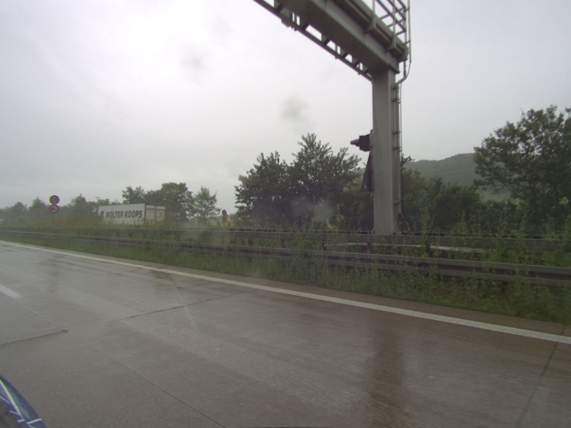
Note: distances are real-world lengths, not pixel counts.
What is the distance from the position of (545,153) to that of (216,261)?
910 inches

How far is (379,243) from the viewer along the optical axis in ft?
25.8

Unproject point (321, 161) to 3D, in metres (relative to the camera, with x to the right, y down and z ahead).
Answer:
(3.94, -5.56, 38.56)

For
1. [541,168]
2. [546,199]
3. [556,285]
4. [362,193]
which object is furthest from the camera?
[362,193]

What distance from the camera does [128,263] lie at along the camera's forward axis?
12566 mm

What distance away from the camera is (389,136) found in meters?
8.71

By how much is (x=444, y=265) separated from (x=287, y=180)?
34865 millimetres

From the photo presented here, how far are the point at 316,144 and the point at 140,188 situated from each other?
153ft

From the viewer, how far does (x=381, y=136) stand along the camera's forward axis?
887 centimetres

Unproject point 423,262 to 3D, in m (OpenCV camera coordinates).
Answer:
(2.68, 0.91, 6.88)

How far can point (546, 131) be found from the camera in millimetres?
25076

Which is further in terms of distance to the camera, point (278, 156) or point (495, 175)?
point (278, 156)

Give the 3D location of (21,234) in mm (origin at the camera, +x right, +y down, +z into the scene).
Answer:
(-19228, 1430, 26045)

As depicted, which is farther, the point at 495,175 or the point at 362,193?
the point at 362,193

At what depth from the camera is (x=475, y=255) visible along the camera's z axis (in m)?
6.36

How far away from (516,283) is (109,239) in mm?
15881

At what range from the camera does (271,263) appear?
30.7 ft

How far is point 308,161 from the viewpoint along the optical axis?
3853 cm

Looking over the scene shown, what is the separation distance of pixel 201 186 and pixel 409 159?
39.2 meters

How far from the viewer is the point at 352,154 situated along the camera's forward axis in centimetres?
3884

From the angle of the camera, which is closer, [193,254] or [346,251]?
[346,251]

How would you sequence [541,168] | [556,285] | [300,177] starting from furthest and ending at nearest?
[300,177] > [541,168] > [556,285]

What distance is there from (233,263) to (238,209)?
117ft
